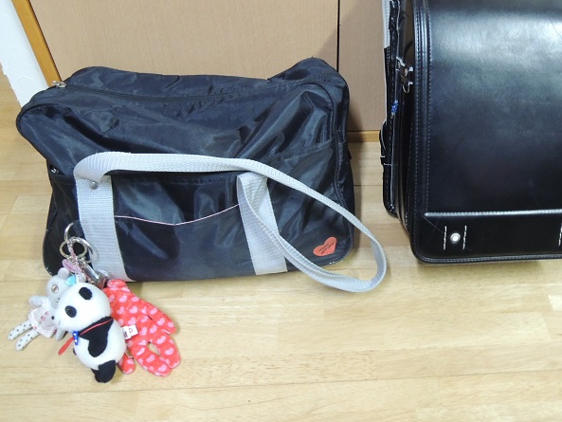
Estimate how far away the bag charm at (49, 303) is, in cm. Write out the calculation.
Edge pixels: (66, 266), (18, 350)
Actual size ~ 11.8 cm
Size in the image = sqrt((66 - 18)**2 + (350 - 266)**2) = 97 px
Focal length ~ 530 px
Depth = focal length * actual size / size in the image = 530 * 11.8 / 97 = 64.5 cm
